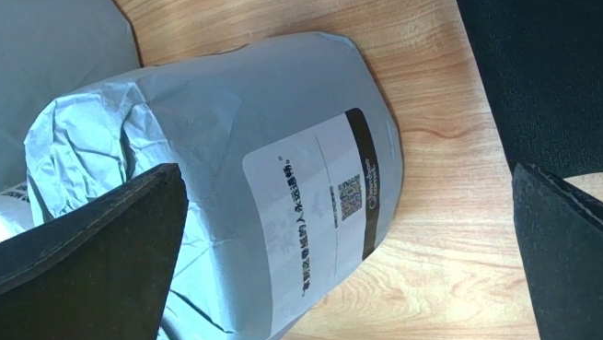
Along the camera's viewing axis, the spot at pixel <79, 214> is 11.5 centimetres out.
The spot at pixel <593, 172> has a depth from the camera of 20.0 centimetres.
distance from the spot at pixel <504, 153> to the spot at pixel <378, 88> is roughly 5.9 centimetres
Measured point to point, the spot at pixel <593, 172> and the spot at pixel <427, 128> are 6.9 centimetres apart.
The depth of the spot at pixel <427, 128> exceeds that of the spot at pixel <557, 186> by 12.8 centimetres.
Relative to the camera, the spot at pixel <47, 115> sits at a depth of 20.5 centimetres.
